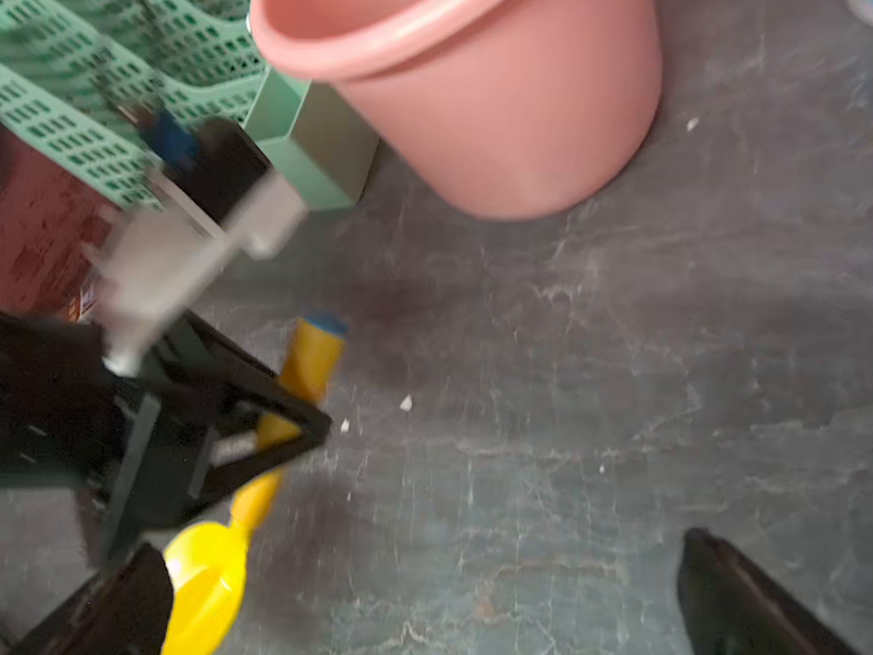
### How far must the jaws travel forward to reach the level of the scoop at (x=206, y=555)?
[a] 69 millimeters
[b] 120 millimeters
b

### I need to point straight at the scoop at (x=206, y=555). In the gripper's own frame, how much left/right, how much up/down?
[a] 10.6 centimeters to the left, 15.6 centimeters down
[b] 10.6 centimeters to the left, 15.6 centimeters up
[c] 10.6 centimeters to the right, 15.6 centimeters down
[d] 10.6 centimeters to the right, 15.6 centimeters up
a

